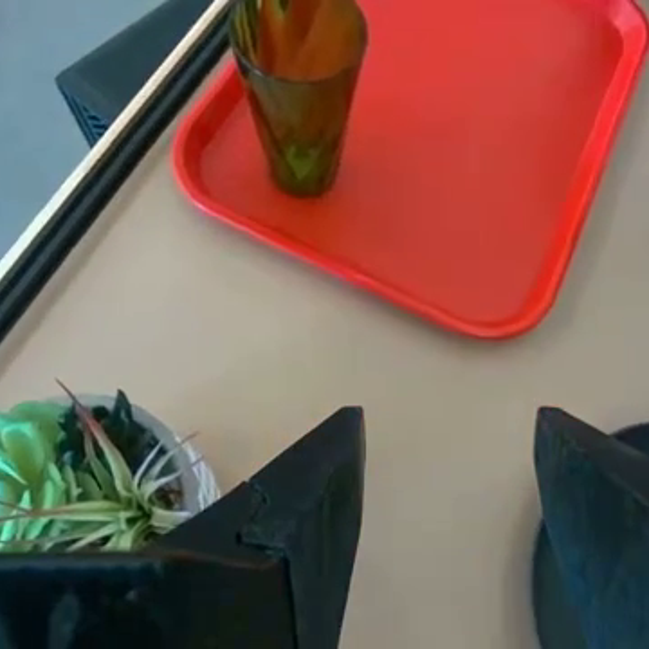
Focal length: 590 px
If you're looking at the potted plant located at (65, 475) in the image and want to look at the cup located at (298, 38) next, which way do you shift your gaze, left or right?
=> right
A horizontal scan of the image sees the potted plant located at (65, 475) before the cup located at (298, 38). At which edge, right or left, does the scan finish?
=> right
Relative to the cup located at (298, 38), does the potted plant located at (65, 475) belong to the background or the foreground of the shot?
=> the foreground
